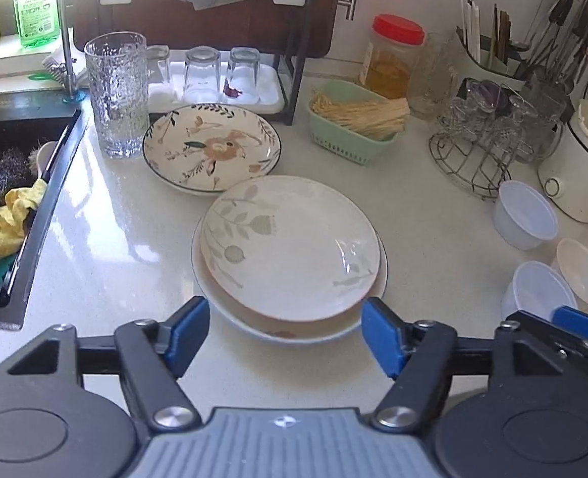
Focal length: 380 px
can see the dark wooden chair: nope
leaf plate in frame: yep
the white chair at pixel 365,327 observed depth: white chair not visible
